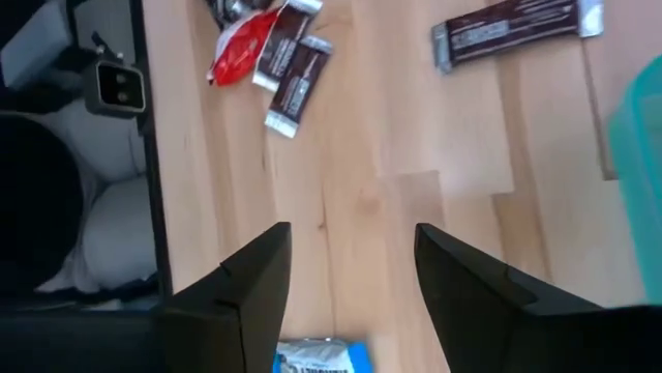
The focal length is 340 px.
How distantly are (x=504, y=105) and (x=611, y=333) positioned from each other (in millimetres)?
190

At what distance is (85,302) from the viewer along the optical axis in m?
0.71

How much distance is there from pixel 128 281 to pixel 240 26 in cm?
64.8

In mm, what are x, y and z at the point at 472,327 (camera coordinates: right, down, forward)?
(32, 32, 74)

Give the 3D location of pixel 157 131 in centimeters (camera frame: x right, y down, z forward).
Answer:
(-17.8, -5.6, 34.7)

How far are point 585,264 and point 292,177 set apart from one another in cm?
20.2

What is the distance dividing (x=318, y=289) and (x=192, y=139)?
186 millimetres

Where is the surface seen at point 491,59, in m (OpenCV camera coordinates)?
(0.101, -0.078, 0.208)

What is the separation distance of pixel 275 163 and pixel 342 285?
11.2 centimetres

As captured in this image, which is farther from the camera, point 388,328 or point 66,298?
point 66,298

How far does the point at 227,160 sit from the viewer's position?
305 millimetres

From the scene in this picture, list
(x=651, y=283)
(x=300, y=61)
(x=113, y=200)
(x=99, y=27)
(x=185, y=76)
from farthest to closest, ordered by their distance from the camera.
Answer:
(x=99, y=27), (x=113, y=200), (x=185, y=76), (x=300, y=61), (x=651, y=283)

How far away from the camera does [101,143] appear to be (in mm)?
692

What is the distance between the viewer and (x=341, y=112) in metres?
0.25

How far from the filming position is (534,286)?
0.220 feet

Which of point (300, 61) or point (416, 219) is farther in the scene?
point (300, 61)

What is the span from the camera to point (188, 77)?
325 mm

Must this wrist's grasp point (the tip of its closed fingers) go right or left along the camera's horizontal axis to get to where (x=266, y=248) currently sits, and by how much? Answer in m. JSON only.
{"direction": "left", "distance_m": 0.026}

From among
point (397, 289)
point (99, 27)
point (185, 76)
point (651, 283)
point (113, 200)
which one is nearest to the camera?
point (651, 283)

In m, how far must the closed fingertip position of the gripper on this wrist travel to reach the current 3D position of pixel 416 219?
0.13

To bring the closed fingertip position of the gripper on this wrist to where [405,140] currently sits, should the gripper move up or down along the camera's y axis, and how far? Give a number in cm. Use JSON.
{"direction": "up", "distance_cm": 4.9}

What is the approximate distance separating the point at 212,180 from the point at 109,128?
1.684 feet

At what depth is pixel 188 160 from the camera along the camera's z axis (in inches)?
12.87

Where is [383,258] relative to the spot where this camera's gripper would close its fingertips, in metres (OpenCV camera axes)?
(0.028, 0.034, 0.133)

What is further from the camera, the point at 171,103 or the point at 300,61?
the point at 171,103

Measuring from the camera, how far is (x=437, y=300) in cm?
9.0

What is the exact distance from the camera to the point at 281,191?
0.917 feet
